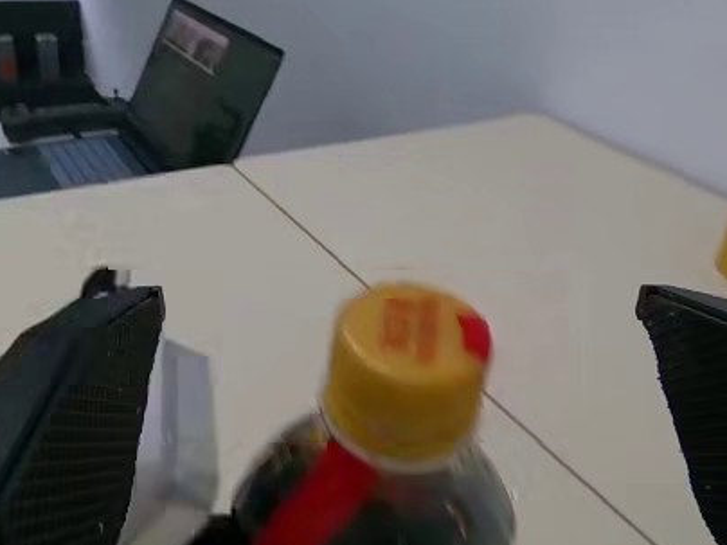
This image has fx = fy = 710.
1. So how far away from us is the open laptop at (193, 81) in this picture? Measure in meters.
It's roughly 0.852 m from the lens.
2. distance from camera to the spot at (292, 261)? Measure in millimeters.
Somewhere near 494 mm.
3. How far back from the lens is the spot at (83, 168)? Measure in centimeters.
84.5 cm.
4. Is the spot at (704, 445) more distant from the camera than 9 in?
No.
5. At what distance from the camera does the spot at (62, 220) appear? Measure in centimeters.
Looks like 51.7 cm.
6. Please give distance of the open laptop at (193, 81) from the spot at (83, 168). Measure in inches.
Best guess: 6.8 in.
